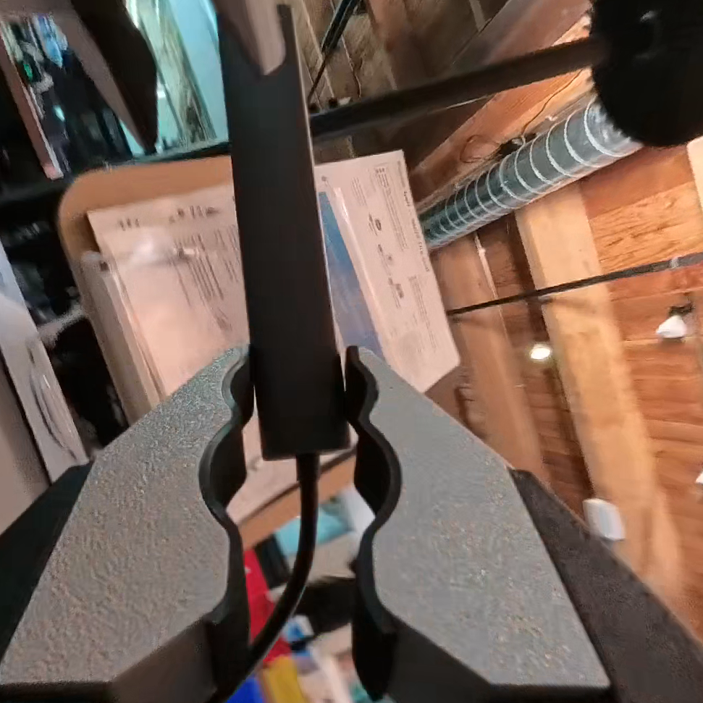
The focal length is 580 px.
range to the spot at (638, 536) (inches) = 149
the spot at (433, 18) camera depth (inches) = 179
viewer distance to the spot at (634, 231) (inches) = 136
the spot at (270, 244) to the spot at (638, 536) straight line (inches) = 168
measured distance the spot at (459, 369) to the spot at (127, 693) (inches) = 30
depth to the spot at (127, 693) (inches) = 2
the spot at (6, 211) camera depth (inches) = 32
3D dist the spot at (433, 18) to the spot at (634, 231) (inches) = 89
